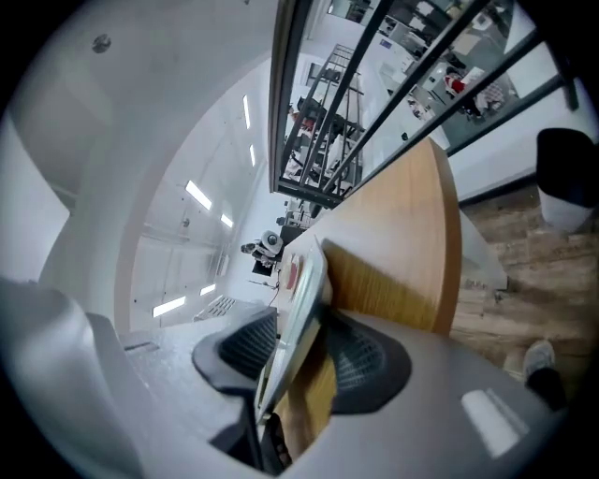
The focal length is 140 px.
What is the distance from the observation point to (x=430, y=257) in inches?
2.72

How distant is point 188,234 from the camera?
3260 mm

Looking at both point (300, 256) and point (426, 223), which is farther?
point (300, 256)

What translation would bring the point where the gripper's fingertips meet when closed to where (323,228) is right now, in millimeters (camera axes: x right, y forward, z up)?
(52, 173, 77)

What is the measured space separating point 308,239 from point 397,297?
31.3cm

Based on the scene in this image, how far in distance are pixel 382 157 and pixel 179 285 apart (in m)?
5.104

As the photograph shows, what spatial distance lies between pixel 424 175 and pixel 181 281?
4.815 metres

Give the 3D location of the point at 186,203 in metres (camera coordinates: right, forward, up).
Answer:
(-2.845, 2.920, 0.927)

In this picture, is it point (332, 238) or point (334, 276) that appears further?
point (332, 238)

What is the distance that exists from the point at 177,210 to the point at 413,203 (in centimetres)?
401.1

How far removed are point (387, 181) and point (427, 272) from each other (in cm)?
9.9

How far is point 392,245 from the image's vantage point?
105mm

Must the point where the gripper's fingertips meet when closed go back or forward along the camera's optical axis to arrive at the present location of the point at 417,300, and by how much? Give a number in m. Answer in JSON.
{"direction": "back", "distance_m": 0.037}

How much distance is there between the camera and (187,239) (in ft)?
10.737

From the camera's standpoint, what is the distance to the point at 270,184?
106.3cm

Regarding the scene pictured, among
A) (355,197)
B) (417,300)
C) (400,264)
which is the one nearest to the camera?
(417,300)

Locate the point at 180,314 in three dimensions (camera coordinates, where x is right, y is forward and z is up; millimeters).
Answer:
(-3567, 3148, -2202)

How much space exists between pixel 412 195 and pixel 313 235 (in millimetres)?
261

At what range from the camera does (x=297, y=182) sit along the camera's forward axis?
1.028 meters

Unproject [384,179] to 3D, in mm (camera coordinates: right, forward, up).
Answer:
(88, 130, 65)

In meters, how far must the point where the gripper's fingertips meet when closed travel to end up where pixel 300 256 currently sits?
0.330

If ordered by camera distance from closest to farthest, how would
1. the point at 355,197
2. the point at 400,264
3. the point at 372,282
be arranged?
the point at 400,264 < the point at 372,282 < the point at 355,197

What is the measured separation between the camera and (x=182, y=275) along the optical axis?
3.243m

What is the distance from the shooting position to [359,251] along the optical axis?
0.492ft

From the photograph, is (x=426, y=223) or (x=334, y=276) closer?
(x=426, y=223)

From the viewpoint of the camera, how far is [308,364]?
0.559ft
